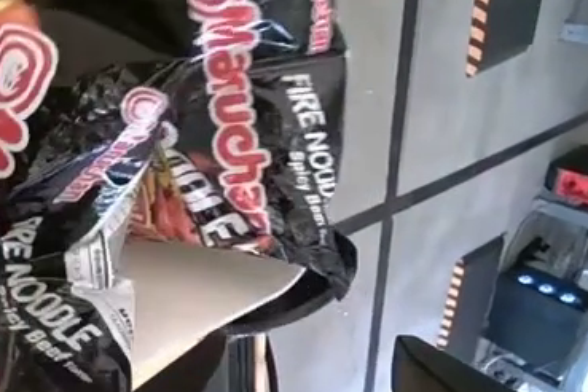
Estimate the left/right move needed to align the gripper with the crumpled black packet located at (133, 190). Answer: left by 48 millimetres
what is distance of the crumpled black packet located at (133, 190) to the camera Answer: 146 millimetres
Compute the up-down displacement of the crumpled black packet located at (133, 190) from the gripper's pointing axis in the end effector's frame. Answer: up by 26 millimetres
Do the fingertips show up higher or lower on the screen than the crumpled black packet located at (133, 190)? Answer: lower
